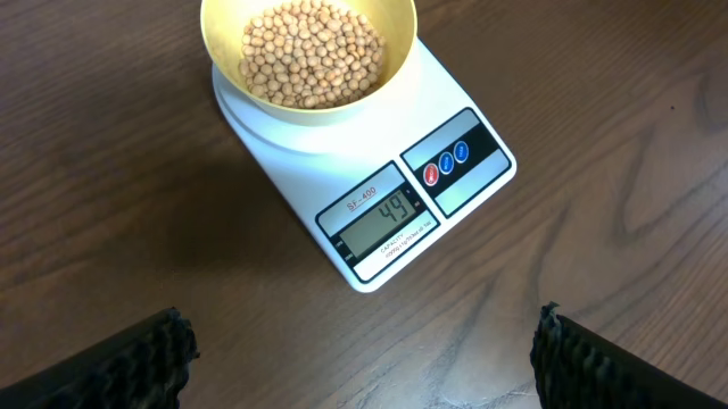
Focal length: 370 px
Point (159,259) is at a depth of 24.1 cm.
As the crow flies, the pale yellow-green bowl at (399,30) to the white scale at (451,93) is 6.8 cm.
The pale yellow-green bowl at (399,30) lies at roughly 22.1 cm from the camera.
As the crow flies, point (375,178) to point (397,102) is 5.8 cm.
In this image, the depth of the white scale at (451,93) is roughly 27.0 cm.
